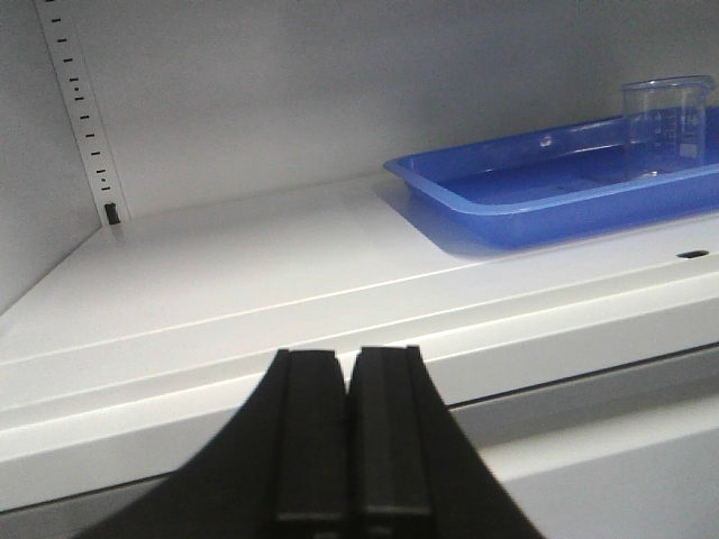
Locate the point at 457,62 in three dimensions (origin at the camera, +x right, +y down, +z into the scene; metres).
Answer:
(0.131, -0.215, 0.652)

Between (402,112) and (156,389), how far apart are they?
19.10 inches

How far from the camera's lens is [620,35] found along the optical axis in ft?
2.221

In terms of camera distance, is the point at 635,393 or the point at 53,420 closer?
the point at 53,420

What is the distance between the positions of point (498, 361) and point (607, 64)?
0.572m

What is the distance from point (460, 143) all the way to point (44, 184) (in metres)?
0.452

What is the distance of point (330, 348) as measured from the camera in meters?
0.257

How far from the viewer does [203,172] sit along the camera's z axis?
636 millimetres

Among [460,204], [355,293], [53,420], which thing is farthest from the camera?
[460,204]

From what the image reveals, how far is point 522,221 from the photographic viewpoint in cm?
31.7

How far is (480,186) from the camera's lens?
501 mm

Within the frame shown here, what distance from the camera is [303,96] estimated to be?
63.4 cm

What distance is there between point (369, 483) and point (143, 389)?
0.208 metres

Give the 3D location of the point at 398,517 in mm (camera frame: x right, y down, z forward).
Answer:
(6, 33, 68)

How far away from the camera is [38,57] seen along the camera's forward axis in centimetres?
54.7

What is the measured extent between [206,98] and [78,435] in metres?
0.457

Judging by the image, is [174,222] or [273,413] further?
[174,222]

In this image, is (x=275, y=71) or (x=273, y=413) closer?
(x=273, y=413)

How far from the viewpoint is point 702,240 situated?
0.993 feet

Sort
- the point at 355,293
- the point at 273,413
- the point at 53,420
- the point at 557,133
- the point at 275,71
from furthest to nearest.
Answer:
1. the point at 275,71
2. the point at 557,133
3. the point at 355,293
4. the point at 53,420
5. the point at 273,413

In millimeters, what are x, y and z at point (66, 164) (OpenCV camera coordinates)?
(-283, -82, 565)

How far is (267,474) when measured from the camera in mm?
74

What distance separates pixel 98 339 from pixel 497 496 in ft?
0.946
